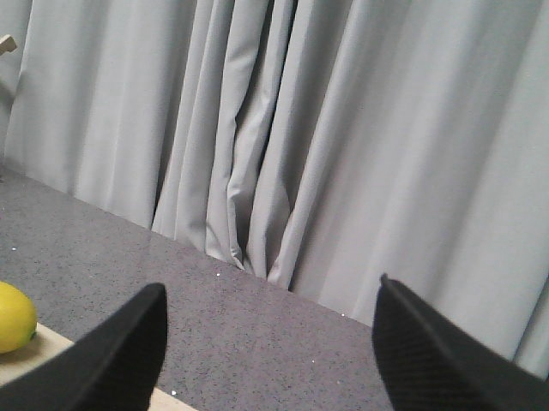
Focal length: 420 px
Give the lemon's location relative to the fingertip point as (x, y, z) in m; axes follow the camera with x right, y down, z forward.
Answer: (-0.240, 0.075, 0.274)
